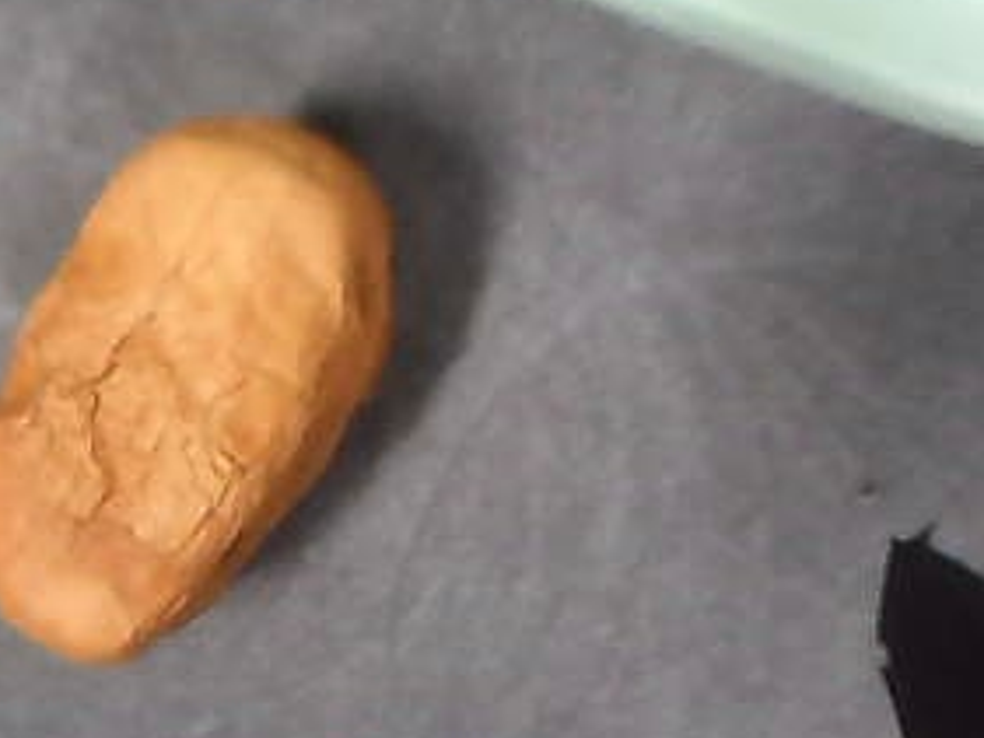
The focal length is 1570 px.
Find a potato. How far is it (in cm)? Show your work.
Position in the image: (204, 341)
Endpoints: (25, 634), (328, 142)
Size in the image = sqrt((328 - 25)**2 + (634 - 142)**2) = 578 px
True size ~ 9.0 cm
Depth = focal length * true size / size in the image = 1570 * 9.0 / 578 = 24.4 cm
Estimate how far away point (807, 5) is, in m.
0.21
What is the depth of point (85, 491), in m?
0.24
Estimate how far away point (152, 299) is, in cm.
24.4
